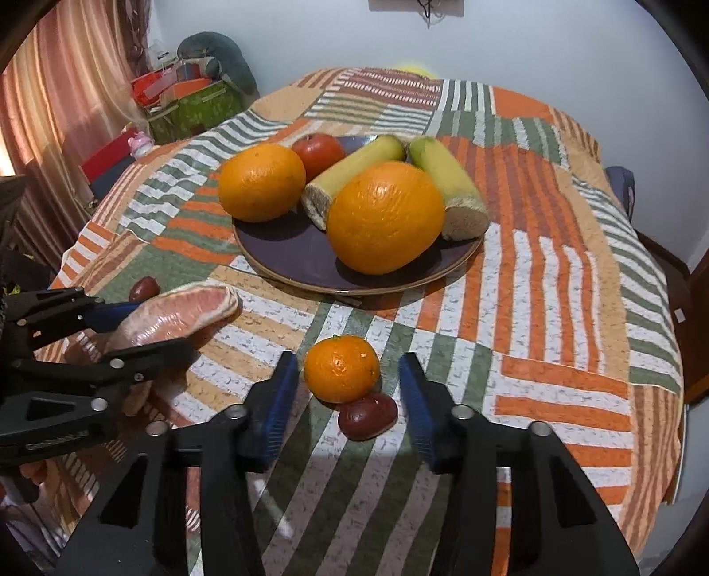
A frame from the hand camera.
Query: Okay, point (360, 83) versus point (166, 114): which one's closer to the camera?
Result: point (360, 83)
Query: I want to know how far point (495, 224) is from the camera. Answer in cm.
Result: roughly 18.7 centimetres
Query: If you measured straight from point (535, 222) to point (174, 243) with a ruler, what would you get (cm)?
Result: roughly 31.6 centimetres
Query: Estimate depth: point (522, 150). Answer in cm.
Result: roughly 26.3 centimetres
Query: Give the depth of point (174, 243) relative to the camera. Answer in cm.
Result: roughly 20.9 centimetres
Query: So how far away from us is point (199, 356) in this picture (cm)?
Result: roughly 14.0 centimetres
